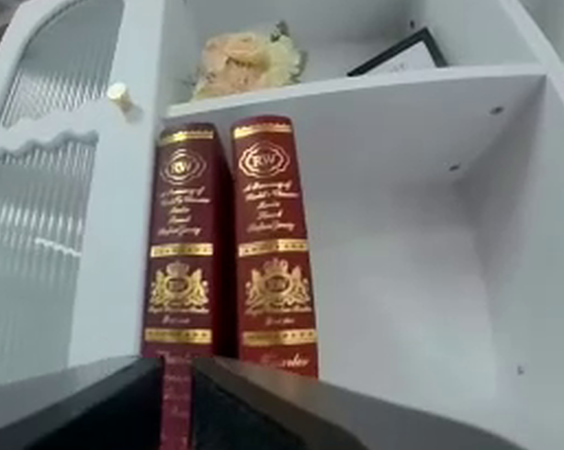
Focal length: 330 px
depth of the spot at 382,91 = 11.8 in
depth to the spot at 325,106 = 12.2 in
camera-to-spot at 154,308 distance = 8.5 in
depth to the spot at 347,161 = 16.3 in
depth to the spot at 198,273 = 8.7 in
